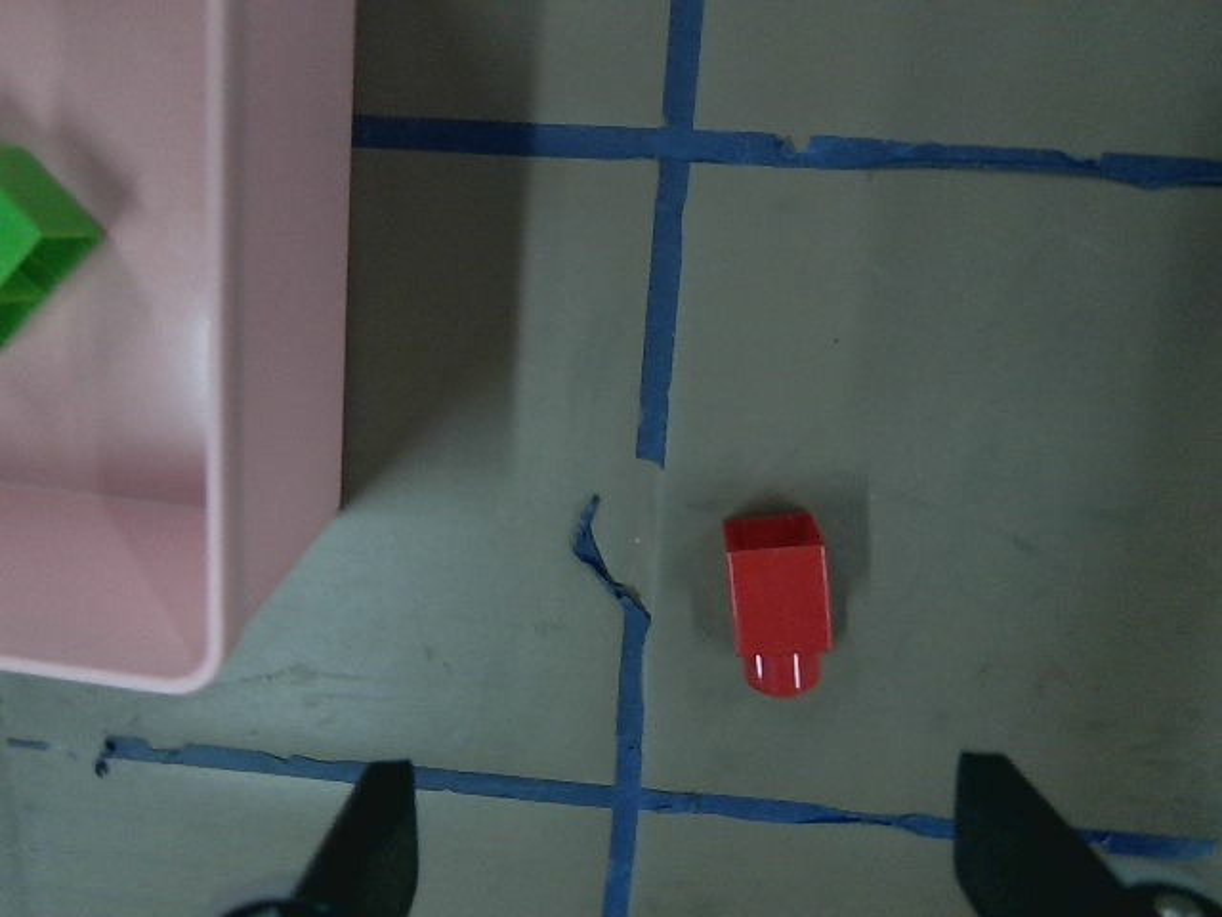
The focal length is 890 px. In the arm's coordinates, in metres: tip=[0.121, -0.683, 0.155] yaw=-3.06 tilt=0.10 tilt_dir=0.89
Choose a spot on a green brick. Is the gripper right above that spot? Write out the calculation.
Green brick: pixel (48, 234)
Going straight down, the gripper lands at: (680, 539)
Offset right in the image ≈ -0.190 m
Offset up in the image ≈ 0.109 m
Image right, in the arm's axes = (cos(yaw), sin(yaw)) = (cos(-3.06), sin(-3.06)) = (-0.997, -0.082)
Image up, in the arm's axes = (-sin(yaw), cos(yaw)) = (0.082, -0.997)
Move = offset right × image right + offset up × image up = -0.190 × (-0.997, -0.082) + 0.109 × (0.082, -0.997) = (0.198, -0.093) m
New position = tip + move = (0.121, -0.683) + (0.198, -0.093) = (0.319, -0.776) m
Length of the move = √(0.198² + (-0.093)²) = 0.219 m
Lined up (within 0.02 m)? 0.219 ≥ 0.02, so no
